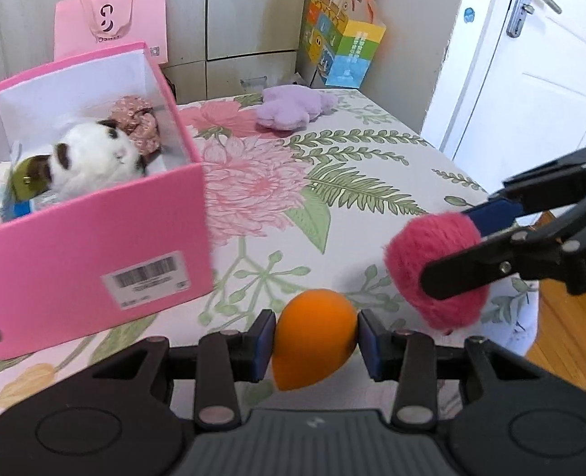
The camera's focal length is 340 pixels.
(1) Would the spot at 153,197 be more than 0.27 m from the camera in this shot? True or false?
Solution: false
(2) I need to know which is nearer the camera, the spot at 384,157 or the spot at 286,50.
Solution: spot at 384,157
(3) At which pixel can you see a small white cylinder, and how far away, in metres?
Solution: not in view
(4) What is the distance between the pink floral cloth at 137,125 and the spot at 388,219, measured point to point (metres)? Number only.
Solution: 0.269
